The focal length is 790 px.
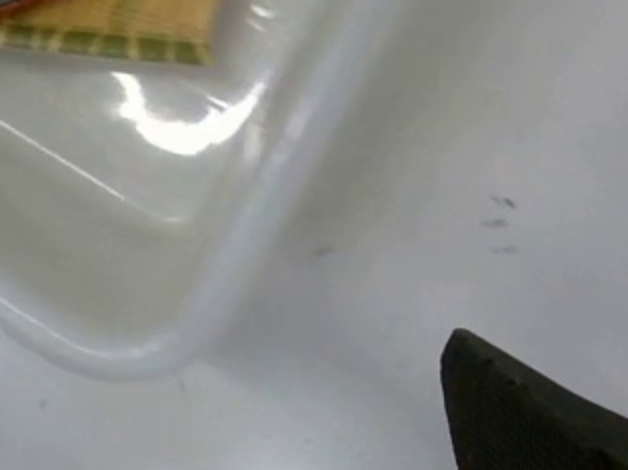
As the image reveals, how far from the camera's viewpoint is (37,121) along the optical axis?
364 mm

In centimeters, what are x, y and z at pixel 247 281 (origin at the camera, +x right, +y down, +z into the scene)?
(-3.3, 2.2, 37.7)

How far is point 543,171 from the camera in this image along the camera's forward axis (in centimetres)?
37.3

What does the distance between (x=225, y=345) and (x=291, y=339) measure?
0.032 m

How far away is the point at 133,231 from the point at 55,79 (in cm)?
8.1

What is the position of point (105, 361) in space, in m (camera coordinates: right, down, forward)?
(-0.068, 0.041, 0.251)

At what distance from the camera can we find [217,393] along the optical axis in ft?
1.257

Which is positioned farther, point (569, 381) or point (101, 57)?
point (569, 381)

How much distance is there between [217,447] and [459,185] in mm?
173

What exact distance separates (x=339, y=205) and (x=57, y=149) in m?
0.136

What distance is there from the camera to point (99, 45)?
0.328 metres

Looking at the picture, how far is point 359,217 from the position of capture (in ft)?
1.228

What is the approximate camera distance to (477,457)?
5.08 inches

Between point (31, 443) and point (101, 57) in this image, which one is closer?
point (101, 57)

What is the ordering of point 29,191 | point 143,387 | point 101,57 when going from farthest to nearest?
point 143,387 → point 29,191 → point 101,57

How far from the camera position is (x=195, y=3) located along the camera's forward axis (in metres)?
0.333

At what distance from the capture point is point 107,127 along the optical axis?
1.197ft

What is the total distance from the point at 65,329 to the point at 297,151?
154 mm

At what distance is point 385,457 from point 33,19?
261 mm

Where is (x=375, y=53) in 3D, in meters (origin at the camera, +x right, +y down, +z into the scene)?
(0.027, -0.084, 0.366)

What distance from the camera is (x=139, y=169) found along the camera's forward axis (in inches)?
14.46

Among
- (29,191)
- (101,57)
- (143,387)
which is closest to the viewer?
(101,57)

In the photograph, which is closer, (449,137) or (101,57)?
(101,57)
